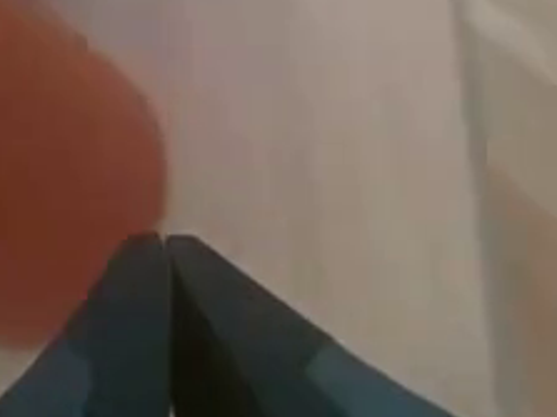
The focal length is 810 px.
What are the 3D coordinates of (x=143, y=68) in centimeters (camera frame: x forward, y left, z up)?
(20.2, 3.4, 3.5)

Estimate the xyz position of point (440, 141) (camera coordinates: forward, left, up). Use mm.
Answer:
(159, -29, 13)

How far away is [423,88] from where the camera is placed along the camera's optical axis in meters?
0.16

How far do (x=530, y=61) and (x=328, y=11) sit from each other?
14.8 cm

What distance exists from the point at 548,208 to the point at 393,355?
15.8 centimetres

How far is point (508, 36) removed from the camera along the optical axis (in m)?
0.31

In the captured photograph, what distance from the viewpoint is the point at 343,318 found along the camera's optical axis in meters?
0.16

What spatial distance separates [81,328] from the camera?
3.02 inches

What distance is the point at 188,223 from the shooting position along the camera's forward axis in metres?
0.18

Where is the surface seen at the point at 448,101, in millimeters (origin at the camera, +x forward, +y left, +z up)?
(160, -30, 20)

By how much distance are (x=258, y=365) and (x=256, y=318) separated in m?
0.01

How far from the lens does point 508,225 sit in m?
0.30

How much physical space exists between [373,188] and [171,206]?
0.05 m

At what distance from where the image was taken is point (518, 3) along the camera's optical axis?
0.31 m

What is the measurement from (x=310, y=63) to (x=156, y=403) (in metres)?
0.12

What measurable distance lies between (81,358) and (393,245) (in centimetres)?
9.4

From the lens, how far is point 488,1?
12.61 inches

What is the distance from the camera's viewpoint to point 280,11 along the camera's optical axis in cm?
18.6
